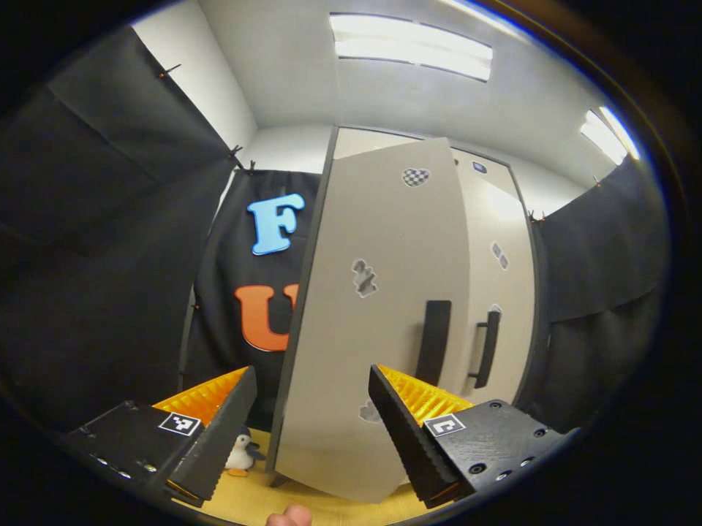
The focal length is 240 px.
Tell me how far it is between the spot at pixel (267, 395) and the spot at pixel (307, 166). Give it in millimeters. 2230 mm
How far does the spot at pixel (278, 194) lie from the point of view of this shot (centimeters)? 117.1 cm
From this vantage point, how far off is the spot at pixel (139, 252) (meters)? 0.533 m
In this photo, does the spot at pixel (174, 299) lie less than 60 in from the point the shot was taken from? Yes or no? yes
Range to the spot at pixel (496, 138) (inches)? 81.1 in
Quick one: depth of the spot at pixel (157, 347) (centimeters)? 58.4 cm
